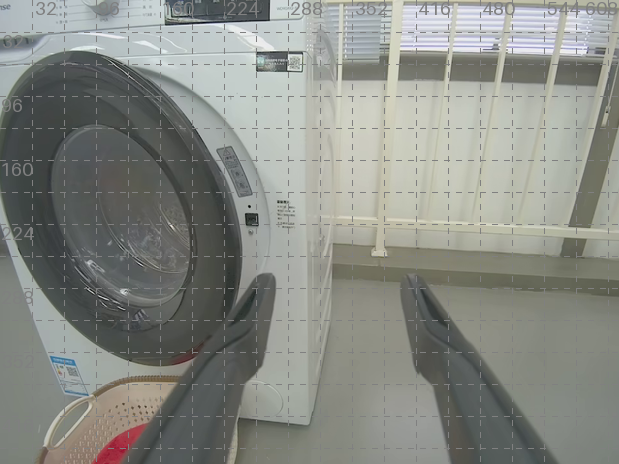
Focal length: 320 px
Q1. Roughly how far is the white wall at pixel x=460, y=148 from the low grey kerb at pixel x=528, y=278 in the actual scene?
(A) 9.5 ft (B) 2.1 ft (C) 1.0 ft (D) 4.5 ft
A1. B

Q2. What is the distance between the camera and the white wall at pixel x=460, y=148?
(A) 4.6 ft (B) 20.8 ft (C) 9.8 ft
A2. A

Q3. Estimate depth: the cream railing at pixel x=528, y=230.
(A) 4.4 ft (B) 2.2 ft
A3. A

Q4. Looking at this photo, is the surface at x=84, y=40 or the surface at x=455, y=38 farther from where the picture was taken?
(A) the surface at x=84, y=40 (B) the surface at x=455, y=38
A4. B

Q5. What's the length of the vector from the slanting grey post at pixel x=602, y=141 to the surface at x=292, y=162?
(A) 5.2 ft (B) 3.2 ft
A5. A

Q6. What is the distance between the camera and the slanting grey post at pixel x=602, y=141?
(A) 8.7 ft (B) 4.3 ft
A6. B

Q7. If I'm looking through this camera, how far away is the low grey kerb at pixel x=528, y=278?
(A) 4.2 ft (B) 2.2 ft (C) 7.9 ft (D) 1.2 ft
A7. A

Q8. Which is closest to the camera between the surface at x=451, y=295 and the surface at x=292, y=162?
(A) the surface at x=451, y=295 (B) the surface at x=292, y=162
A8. B

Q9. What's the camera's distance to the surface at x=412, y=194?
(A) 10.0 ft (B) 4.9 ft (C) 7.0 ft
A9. B

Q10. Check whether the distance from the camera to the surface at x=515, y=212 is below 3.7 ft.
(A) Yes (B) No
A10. B

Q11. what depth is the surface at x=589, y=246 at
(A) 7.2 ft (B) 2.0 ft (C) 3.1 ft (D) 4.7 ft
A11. D

